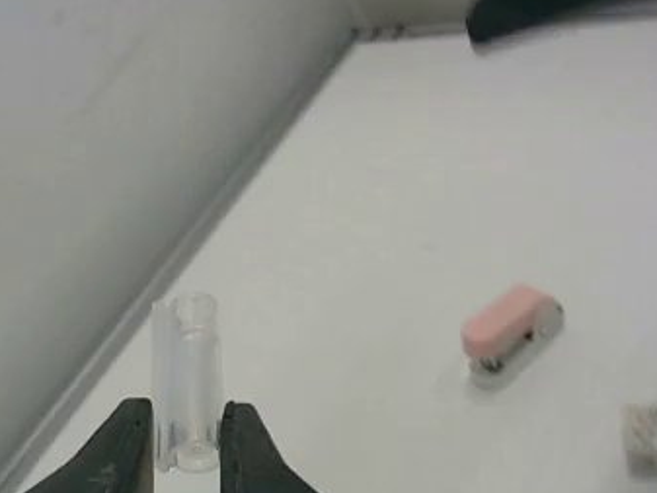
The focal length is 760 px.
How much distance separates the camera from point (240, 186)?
0.748 m

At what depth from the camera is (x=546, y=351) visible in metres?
0.474

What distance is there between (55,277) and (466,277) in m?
0.344

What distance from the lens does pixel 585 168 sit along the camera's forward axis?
58.1 centimetres

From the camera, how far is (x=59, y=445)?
0.561 meters

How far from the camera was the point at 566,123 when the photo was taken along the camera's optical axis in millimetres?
624

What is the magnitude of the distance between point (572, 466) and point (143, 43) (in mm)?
510

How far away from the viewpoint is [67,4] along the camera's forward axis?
0.636 meters

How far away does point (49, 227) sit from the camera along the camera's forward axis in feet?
2.075

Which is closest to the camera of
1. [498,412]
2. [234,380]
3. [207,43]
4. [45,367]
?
[498,412]

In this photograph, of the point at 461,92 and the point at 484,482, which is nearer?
the point at 484,482

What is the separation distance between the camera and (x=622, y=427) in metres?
0.410

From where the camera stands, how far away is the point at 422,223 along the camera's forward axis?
0.601m

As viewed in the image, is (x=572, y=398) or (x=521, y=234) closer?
(x=572, y=398)

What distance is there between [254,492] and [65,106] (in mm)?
606

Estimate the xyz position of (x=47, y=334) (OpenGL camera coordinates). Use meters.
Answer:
(-0.245, -0.075, -0.637)

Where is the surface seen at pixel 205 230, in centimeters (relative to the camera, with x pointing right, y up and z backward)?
(-11.6, 1.4, -71.5)

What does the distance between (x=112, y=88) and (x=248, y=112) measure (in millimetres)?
172

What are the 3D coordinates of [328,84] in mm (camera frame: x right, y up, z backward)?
(-3, 163, -810)

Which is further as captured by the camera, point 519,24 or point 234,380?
point 234,380

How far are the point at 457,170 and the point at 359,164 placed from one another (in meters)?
0.093

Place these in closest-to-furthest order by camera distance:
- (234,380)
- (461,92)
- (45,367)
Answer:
(234,380), (45,367), (461,92)

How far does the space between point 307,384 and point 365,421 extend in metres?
0.057
